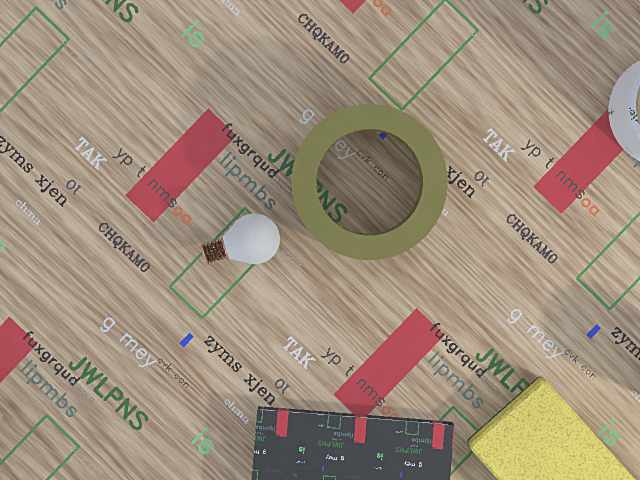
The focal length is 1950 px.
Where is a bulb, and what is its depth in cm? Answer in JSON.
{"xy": [245, 241], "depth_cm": 140.1}
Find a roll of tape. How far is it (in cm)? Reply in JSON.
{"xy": [423, 204], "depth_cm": 138.8}
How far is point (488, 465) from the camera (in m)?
1.413
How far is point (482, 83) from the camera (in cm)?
143.3
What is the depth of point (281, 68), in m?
1.433
